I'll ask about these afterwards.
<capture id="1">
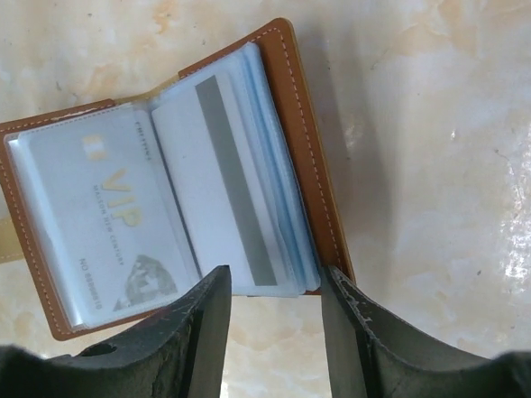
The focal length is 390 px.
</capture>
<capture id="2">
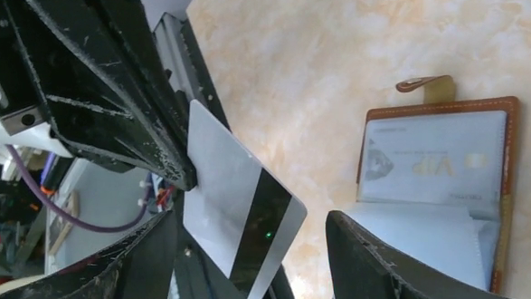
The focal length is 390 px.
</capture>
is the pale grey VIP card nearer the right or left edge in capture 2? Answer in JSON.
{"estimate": "right"}

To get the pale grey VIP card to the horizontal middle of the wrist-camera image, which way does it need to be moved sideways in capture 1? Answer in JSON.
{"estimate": "right"}

